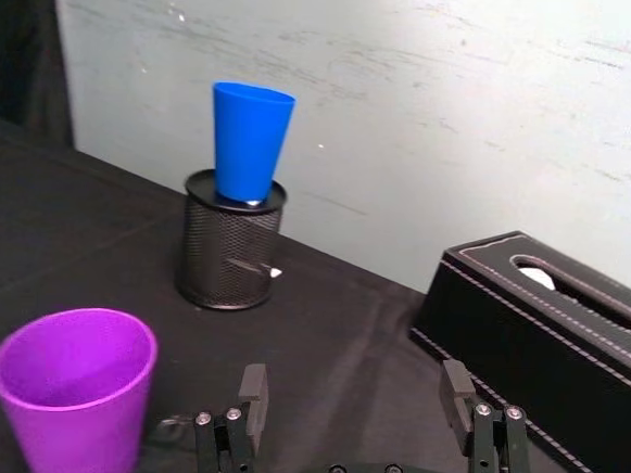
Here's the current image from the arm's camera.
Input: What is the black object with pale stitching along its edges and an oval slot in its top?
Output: A tissue box cover
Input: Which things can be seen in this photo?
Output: There is a purple cup, a blue cup, a black mesh holder, a black box with stitched edges, and a pair of gripper fingers.
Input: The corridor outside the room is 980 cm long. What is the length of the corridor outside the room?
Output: The corridor outside the room is 980 cm long.
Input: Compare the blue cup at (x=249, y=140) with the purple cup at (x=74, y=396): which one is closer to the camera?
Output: the purple cup
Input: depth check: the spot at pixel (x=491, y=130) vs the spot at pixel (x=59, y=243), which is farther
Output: the spot at pixel (x=491, y=130)
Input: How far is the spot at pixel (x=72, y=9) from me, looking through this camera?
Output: 35.2 inches
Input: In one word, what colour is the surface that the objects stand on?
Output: Black
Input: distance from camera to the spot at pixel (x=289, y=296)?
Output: 15.9 inches
